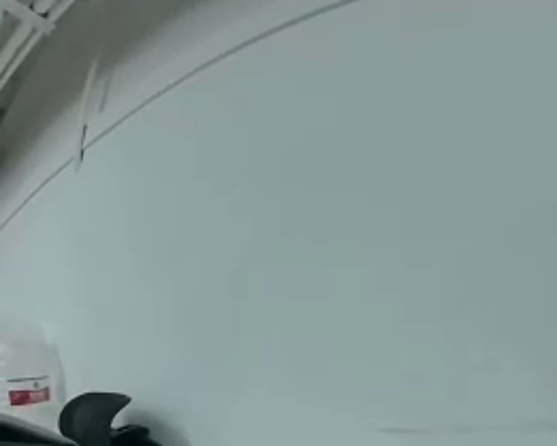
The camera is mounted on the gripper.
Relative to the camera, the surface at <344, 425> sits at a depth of 51.0 cm.
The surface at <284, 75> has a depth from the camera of 85.4 cm.
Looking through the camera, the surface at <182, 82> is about 108.2 cm away.
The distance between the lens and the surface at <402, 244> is 57.4 cm.
